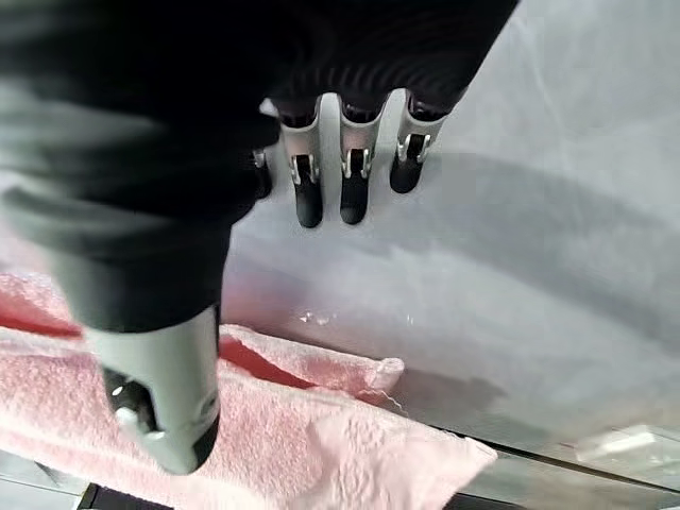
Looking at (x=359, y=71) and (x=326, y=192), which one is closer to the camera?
(x=359, y=71)

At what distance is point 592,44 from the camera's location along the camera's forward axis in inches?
5.15

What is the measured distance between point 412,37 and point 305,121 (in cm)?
5.8

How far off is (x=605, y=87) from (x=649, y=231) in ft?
0.308

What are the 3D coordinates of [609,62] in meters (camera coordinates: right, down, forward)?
(0.117, -0.084, 0.134)

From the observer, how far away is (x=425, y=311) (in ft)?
0.839

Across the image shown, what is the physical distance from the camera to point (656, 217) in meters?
0.178

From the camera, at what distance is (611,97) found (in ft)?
0.468

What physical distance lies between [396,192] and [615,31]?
4.18 inches

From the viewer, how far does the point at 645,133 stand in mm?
150

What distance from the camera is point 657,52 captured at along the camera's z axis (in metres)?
0.129

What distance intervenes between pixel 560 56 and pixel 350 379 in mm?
222

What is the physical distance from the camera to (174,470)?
0.096 meters

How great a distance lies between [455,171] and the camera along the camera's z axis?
17.5 centimetres

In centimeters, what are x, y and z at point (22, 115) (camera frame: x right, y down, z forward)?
(-4.1, -2.1, 4.5)

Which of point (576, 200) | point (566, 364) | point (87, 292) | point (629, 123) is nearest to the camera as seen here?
point (87, 292)

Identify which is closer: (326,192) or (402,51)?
(402,51)

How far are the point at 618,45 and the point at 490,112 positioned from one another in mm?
50

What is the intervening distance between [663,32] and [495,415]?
0.350 metres

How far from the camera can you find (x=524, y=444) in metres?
0.403

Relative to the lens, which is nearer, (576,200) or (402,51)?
(402,51)

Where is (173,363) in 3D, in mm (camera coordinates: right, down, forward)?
(-33, 21, 75)

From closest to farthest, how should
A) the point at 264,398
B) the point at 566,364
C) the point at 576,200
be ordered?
the point at 576,200
the point at 264,398
the point at 566,364
